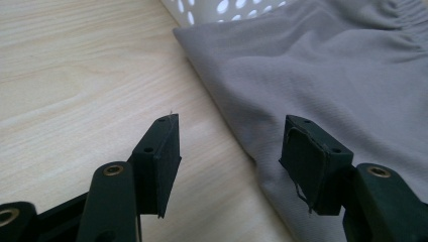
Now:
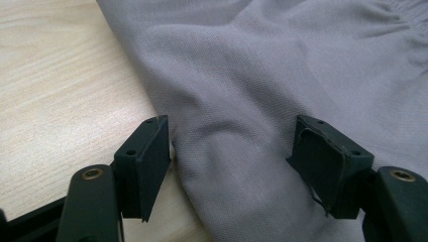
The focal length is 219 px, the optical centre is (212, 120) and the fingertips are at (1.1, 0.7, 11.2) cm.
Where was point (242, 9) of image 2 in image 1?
[294, 42]
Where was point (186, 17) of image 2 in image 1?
[251, 50]
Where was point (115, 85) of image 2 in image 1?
[191, 103]
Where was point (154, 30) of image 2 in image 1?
[234, 61]
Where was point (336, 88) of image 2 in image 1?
[375, 105]
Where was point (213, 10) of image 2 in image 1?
[270, 43]
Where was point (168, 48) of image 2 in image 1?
[245, 75]
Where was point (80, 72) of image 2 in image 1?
[161, 93]
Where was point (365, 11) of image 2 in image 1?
[391, 42]
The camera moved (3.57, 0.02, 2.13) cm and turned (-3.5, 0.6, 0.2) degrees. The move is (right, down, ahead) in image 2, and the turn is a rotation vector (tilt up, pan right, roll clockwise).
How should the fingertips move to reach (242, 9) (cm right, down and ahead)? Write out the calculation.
Same point in image 1: (294, 42)
Lens distortion: small
Without the rotation = (294, 42) rotated by (3.5, -0.6, -0.2) degrees = (293, 27)
Disparity in x = 293 - 242 = 51 px
Pixels from centre = 293 - 212 = 81 px
Depth = (focal length * move right - pixels from centre * move ahead) / disparity = (219 * 3.57 - 81 * 2.13) / 51 = (781.83 - 172.53) / 51 = 609.3 / 51 = 11.9 cm
Right of the camera = (x - centre x) * depth / focal length = (242 - 212) * 11.9 / 219 = 1.6 cm
Down from the camera = (y - centre y) * depth / focal length = (9 - 120) * 11.9 / 219 = -6.0 cm
Offset = (right, down, depth) - fingertips = (1.6, -6.0, 11.9) - (1.1, 0.7, 11.2) = (0.5, -6.7, 0.7) cm
Would the fingertips close on that exact spot? no
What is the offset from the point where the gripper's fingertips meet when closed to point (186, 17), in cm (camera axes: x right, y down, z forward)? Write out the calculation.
Same point in image 1: (251, 50)
Lens distortion: small
Without the rotation = (251, 50) rotated by (3.5, -0.6, -0.2) degrees = (249, 35)
Disparity in x = 249 - 186 = 63 px
Pixels from centre = 249 - 212 = 37 px
Depth = (focal length * move right - pixels from centre * move ahead) / disparity = (219 * 3.57 - 37 * 2.13) / 63 = (781.83 - 78.81) / 63 = 703.02 / 63 = 11.2 cm
Right of the camera = (x - centre x) * depth / focal length = (186 - 212) * 11.2 / 219 = -1.3 cm
Down from the camera = (y - centre y) * depth / focal length = (17 - 120) * 11.2 / 219 = -5.3 cm
Offset = (right, down, depth) - fingertips = (-1.3, -5.3, 11.2) - (1.1, 0.7, 11.2) = (-2.4, -6.0, 0.0) cm
Would the fingertips close on that exact spot? no
